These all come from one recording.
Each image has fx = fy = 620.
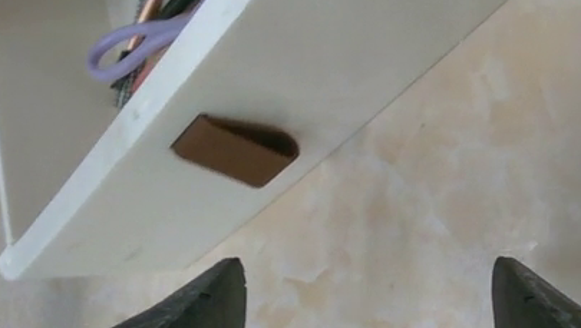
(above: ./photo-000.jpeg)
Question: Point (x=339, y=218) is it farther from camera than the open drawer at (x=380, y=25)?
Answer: Yes

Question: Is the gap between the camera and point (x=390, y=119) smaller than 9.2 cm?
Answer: No

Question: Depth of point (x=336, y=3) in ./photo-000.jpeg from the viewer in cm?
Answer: 16.5 cm

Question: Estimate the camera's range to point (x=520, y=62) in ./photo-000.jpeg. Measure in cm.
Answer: 17.9 cm

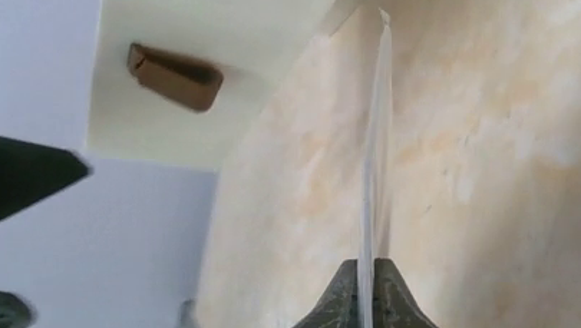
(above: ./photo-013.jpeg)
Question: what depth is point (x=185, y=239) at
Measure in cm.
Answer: 83.5 cm

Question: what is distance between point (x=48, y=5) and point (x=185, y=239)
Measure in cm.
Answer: 32.1 cm

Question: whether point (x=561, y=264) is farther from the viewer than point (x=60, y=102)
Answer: No

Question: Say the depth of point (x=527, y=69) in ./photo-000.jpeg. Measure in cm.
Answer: 17.6 cm

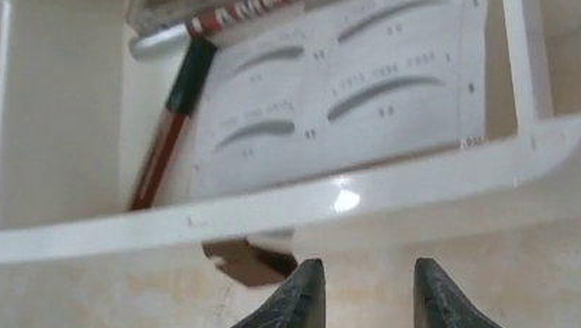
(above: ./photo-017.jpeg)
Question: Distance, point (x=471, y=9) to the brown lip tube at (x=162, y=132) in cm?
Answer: 17.0 cm

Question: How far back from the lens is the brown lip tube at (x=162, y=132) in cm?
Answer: 32.0 cm

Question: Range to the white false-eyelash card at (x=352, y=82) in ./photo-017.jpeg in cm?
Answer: 23.9 cm

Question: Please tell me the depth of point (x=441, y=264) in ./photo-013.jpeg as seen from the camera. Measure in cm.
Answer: 26.1 cm

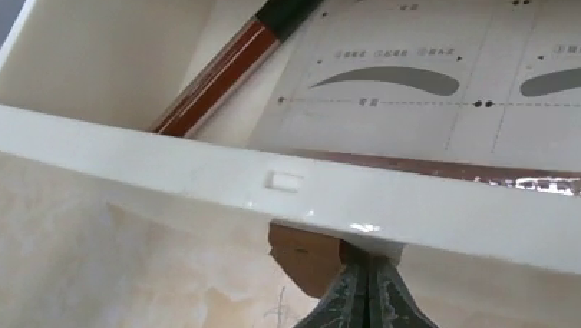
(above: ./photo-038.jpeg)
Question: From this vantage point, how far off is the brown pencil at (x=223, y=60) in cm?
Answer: 23.5 cm

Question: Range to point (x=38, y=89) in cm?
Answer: 22.6 cm

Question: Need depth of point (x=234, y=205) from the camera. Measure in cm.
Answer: 14.2 cm

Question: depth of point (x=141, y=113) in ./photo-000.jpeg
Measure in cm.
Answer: 19.4 cm

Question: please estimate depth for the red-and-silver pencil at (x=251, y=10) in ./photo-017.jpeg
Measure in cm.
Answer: 30.6 cm

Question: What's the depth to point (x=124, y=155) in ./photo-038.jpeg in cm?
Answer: 16.6 cm

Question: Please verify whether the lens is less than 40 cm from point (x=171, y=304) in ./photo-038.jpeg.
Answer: Yes

